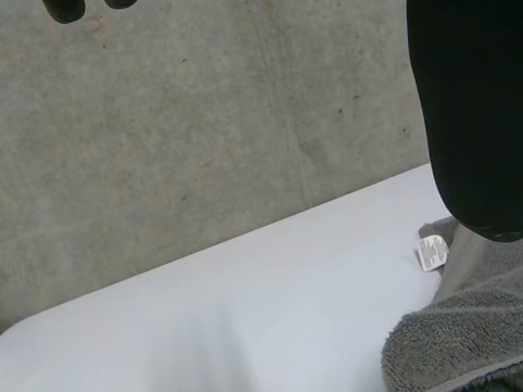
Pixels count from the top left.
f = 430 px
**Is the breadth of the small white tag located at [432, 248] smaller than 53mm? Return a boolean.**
true

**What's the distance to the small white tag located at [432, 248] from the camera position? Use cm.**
Approximately 54.9cm.

